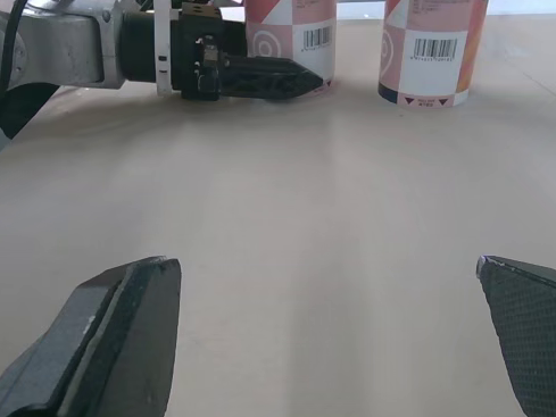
Measure pixel (554, 193) to pixel (247, 130), straight line. Report lengths in cm.
approx. 18.4 centimetres
How far away does pixel (247, 130) sit from the point where this was shot? Report lengths in cm.
approx. 29.7 centimetres
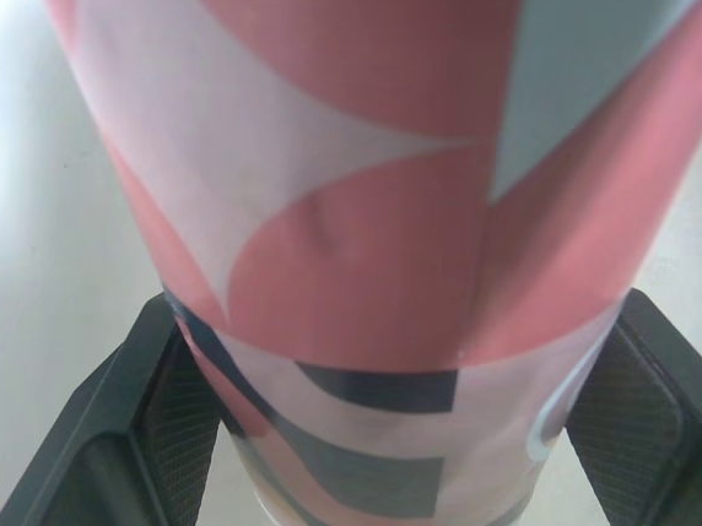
Measure pixel (561, 266) to pixel (614, 87), straight line. Report lengths in cm.
approx. 1.9 centimetres
How far away does pixel (493, 334) sit from the point where this was shot? Report lengths in cm.
approx. 5.5 centimetres
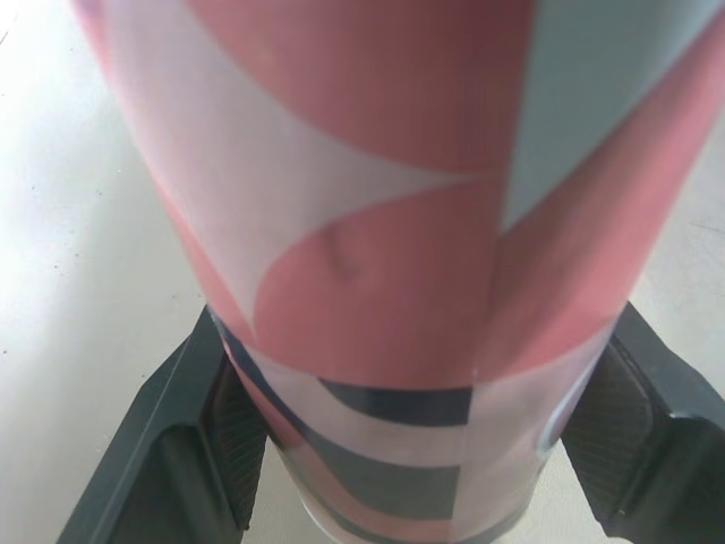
Measure pixel (349, 126) to pixel (595, 274), straight line. Report lengths in cm.
approx. 3.7 centimetres
How far away does pixel (349, 126) sit from the point where this was shot? Report lengths in cm.
approx. 4.3 centimetres
